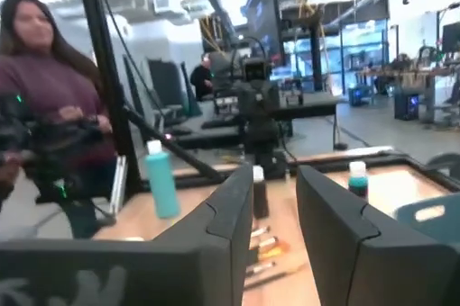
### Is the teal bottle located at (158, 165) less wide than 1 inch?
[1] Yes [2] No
2

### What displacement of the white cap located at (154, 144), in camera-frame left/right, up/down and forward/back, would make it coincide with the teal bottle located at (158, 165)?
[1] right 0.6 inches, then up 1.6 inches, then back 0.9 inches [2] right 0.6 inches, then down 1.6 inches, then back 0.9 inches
2

